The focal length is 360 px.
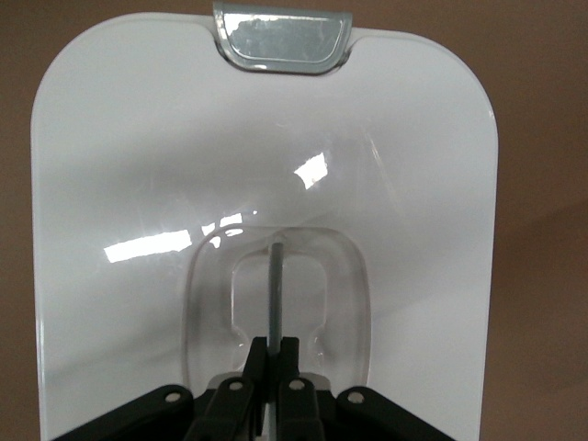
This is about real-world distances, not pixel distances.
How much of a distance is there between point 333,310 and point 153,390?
0.364 ft

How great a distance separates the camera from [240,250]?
192mm

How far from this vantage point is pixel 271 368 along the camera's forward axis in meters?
0.144

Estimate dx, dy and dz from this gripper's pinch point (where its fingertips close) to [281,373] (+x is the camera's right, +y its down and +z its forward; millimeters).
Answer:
(5, -8, -35)

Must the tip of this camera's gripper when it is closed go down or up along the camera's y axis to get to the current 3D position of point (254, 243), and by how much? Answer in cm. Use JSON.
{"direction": "up", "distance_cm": 5.2}

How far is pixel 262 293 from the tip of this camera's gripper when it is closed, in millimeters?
39

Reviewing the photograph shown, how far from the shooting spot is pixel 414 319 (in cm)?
19.5

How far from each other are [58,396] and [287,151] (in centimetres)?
16.6

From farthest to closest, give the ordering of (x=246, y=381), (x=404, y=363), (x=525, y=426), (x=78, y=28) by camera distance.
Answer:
(x=525, y=426) → (x=78, y=28) → (x=404, y=363) → (x=246, y=381)

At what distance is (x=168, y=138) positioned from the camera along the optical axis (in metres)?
0.179

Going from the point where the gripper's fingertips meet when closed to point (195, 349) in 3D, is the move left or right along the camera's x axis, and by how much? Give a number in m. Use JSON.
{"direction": "left", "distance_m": 0.045}

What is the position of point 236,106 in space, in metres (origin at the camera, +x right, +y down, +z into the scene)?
(-0.031, -0.060, 0.180)

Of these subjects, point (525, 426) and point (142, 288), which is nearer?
point (142, 288)

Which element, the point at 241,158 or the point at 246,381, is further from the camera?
the point at 241,158

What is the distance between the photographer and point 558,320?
423mm

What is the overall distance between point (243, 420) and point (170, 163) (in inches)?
5.06

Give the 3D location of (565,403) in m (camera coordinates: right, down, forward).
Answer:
(0.352, 0.235, 0.463)

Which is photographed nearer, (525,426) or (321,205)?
(321,205)

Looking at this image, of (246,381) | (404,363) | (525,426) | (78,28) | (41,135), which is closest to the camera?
(246,381)

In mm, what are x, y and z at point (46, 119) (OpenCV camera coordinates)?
(-122, -51, 172)

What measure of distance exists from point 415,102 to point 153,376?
200 millimetres

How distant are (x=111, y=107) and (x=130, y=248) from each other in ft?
0.234

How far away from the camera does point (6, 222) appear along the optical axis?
33.5cm

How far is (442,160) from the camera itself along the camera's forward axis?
7.46 inches

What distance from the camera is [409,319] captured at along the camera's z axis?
19.5 cm

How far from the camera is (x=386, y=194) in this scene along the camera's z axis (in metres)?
0.190

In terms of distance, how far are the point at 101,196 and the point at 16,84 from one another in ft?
0.714
